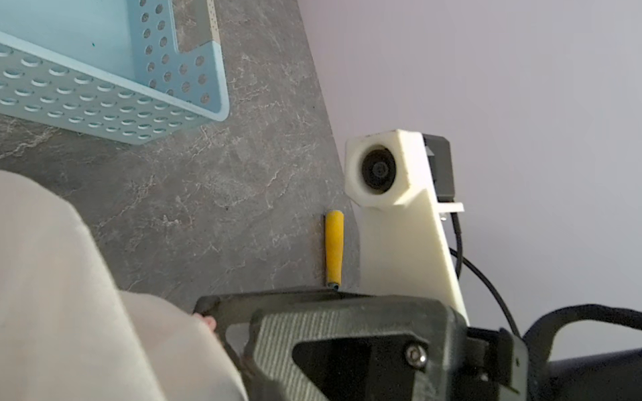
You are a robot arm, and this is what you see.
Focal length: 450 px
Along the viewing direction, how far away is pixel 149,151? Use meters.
0.35 meters
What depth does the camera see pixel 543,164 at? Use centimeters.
70 centimeters
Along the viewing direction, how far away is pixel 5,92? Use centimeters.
21 centimeters
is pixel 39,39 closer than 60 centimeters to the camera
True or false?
true
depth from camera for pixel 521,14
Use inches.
28 inches
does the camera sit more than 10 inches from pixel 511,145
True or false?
true
